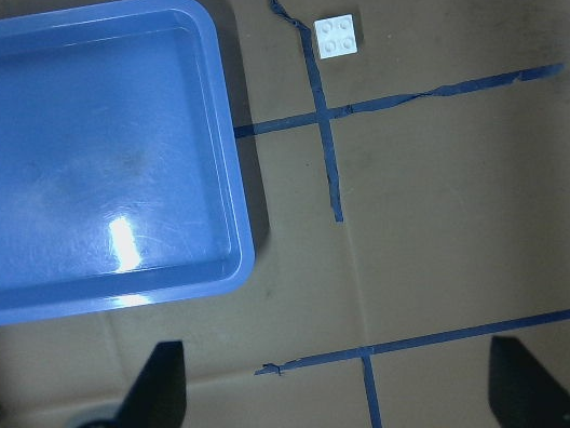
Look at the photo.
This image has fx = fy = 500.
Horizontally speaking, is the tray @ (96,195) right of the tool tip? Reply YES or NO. NO.
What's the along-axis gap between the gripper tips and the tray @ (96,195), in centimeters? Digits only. 31.4
